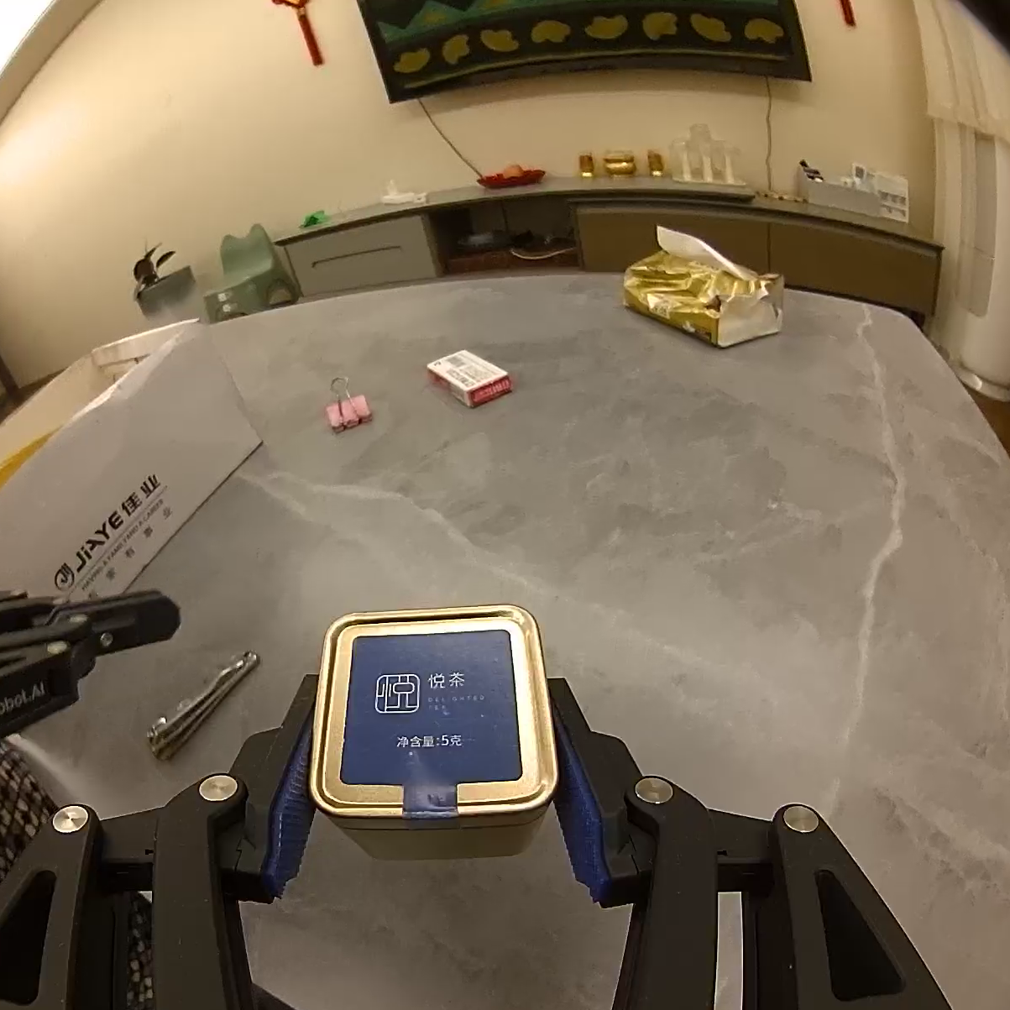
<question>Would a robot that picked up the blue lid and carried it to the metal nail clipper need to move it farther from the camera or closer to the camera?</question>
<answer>farther</answer>
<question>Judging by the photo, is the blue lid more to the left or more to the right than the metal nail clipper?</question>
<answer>right</answer>
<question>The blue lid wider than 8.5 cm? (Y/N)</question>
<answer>N.</answer>
